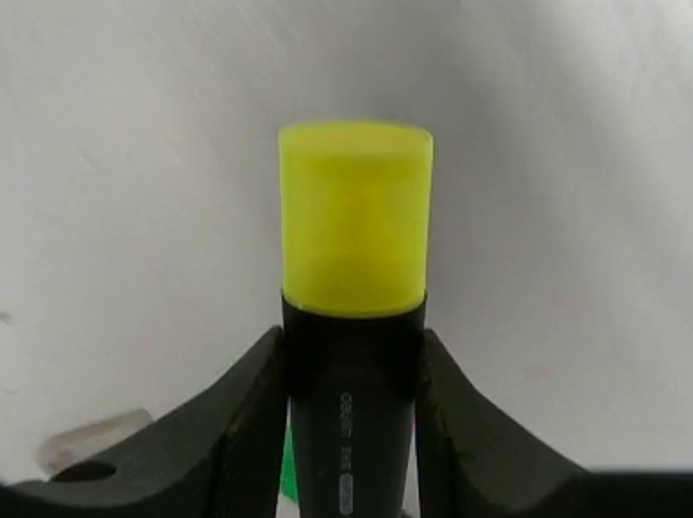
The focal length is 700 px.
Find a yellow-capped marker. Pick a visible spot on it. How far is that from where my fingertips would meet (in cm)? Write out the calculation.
Where the fingertips would meet: pixel (353, 341), depth ≈ 14.9 cm
Yellow-capped marker: pixel (353, 177), depth ≈ 11.3 cm
Forward = object depth - fingertip depth = 11.3 - 14.9 = -3.6 cm
Right of the fingertips ≈ 0.1 cm
Down from the fingertips ≈ -3.0 cm
Total distance = sqrt(forward^2 + right^2 + down^2) = sqrt((-3.6)^2 + 0.1^2 + (-3.0)^2) = 4.7 cm
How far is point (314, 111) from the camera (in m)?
0.227
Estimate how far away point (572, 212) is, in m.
0.226
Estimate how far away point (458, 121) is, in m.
0.220
